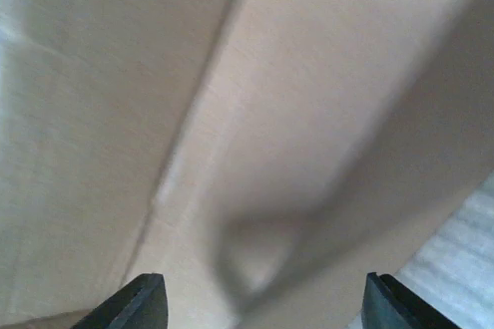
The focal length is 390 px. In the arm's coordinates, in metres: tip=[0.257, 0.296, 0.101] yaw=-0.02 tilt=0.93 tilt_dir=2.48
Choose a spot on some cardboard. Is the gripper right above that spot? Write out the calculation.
Cardboard: at (385, 56)
Going straight down, the gripper lands at: (392, 262)
Gap right in the image ≈ 0.036 m
Gap up in the image ≈ 0.051 m
Image right, in the arm's axes = (cos(yaw), sin(yaw)) = (cos(-0.02), sin(-0.02)) = (1.000, -0.020)
Image up, in the arm's axes = (-sin(yaw), cos(yaw)) = (0.020, 1.000)
Move = gap right * image right + gap up * image up = 0.036 * (1.000, -0.020) + 0.051 * (0.020, 1.000) = (0.037, 0.050) m
Target = tip + move = (0.257, 0.296) + (0.037, 0.050) = (0.294, 0.346) m
Length of the move = sqrt(0.037^2 + 0.050^2) = 0.062 m
Lined up (within 0.02 m)? 0.062 >= 0.02, so no
